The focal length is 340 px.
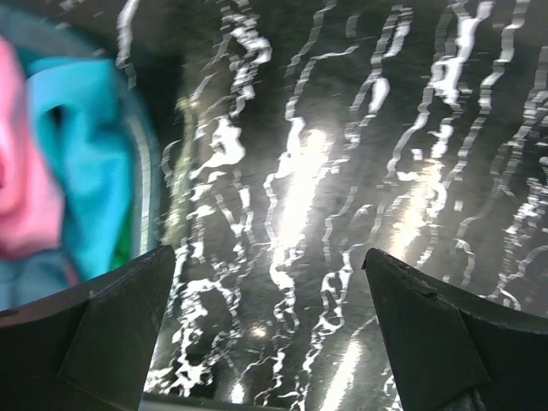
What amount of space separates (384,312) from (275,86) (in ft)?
0.65

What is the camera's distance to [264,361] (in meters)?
0.37

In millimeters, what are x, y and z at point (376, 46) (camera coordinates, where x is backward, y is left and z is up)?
(-258, -79, 126)

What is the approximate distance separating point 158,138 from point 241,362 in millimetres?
251

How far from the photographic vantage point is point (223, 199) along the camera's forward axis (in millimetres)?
294

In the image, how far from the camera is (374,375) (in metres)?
0.39

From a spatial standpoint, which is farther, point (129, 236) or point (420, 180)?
point (420, 180)

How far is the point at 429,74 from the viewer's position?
269 mm

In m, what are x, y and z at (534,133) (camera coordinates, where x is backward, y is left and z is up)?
(-0.293, -0.231, 0.067)

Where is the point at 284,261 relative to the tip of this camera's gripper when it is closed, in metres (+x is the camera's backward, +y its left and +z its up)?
(-0.172, -0.011, -0.032)

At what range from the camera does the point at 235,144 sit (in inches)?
10.94

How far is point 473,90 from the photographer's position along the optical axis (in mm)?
276

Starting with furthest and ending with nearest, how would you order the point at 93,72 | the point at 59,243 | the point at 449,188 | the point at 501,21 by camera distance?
1. the point at 449,188
2. the point at 501,21
3. the point at 59,243
4. the point at 93,72

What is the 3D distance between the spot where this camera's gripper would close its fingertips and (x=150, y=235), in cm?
10.0

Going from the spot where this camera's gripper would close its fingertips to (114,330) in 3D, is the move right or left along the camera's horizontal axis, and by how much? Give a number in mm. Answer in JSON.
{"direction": "left", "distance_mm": 44}

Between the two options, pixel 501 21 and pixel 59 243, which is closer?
pixel 59 243

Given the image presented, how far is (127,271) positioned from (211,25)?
20.7 cm

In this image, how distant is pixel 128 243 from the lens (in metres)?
0.21

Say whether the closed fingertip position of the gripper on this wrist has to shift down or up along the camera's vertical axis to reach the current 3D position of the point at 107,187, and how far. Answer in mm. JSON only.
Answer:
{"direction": "up", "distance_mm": 31}

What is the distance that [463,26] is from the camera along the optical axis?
0.844 feet

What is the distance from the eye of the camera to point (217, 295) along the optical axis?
0.33 m

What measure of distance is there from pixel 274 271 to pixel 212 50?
201 millimetres

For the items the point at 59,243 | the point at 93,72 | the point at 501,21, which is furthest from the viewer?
the point at 501,21

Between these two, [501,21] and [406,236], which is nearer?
[501,21]

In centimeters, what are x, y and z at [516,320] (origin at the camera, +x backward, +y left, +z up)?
(-7.1, -5.2, -2.4)

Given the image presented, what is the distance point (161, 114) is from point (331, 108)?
137mm

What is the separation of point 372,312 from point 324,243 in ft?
0.33
